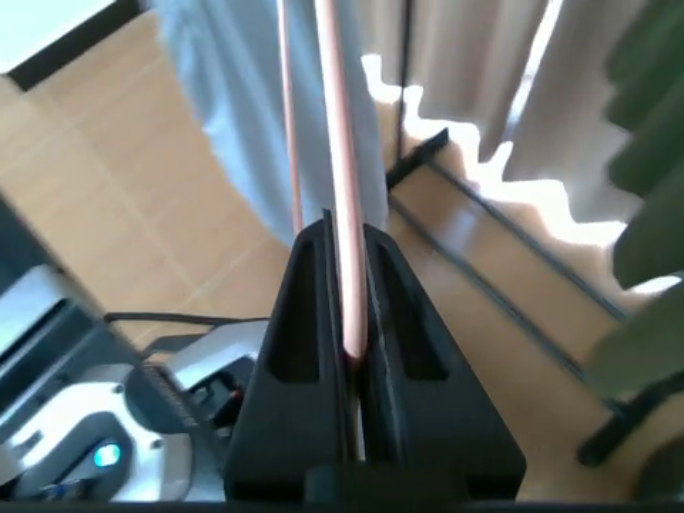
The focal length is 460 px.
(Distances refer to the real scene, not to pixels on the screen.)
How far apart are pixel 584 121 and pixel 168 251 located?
100.6 cm

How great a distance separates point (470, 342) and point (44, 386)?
82.4 cm

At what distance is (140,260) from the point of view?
3.993 feet

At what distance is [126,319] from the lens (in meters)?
1.16

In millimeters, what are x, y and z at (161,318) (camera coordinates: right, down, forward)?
(-455, 157, 1139)

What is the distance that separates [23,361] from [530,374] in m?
0.89

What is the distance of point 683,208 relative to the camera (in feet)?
1.37

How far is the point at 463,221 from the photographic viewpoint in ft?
3.62

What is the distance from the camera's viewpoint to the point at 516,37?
869 mm

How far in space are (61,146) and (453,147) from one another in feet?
3.96

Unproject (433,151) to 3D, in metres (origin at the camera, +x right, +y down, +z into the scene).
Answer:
(0.232, -0.265, 1.191)

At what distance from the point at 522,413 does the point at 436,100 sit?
2.489 feet

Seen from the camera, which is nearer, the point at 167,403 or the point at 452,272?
the point at 167,403

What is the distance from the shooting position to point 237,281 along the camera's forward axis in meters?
1.15

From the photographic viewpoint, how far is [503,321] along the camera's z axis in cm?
101.0

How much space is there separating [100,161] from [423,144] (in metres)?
0.97

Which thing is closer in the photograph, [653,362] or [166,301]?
[653,362]

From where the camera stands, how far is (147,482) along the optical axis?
0.34 m

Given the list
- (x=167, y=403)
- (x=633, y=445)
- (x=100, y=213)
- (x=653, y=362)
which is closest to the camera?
(x=167, y=403)

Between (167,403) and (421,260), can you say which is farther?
(421,260)

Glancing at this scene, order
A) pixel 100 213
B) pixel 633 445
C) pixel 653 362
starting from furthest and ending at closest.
1. pixel 100 213
2. pixel 633 445
3. pixel 653 362

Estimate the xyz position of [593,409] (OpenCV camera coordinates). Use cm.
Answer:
(48.8, 29.8, 92.6)

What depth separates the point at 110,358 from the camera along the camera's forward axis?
15.76 inches
